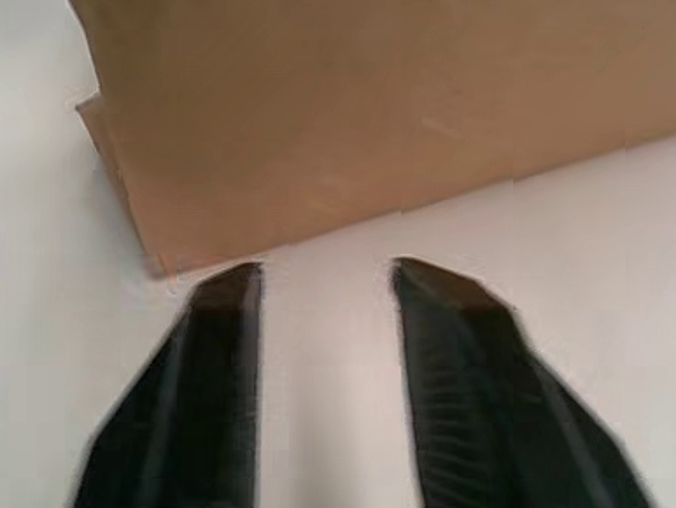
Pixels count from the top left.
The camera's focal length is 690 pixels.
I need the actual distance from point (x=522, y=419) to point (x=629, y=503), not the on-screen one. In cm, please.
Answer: 1.1
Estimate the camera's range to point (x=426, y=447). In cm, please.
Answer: 8.6
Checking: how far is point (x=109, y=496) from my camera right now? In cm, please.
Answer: 6.0
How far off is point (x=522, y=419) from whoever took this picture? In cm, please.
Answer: 6.7
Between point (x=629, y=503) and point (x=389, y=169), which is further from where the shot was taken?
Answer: point (x=389, y=169)
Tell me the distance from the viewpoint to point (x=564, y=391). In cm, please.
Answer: 7.1
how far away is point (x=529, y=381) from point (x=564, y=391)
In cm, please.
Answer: 0.4
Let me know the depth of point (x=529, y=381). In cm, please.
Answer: 7.0
